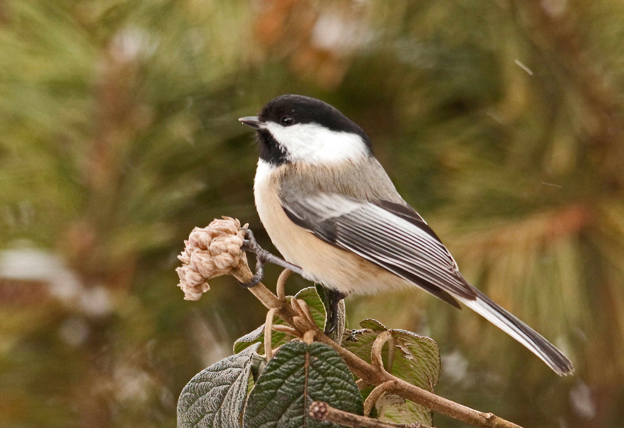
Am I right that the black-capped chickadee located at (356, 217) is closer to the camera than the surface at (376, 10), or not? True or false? True
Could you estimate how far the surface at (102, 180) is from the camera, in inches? Around 15.4 inches.
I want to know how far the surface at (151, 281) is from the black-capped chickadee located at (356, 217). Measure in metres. It comes to 0.132 metres.
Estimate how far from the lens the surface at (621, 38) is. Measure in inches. Somewhere near 14.2 inches.
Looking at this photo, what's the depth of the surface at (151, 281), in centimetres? Estimated at 41.5 centimetres.
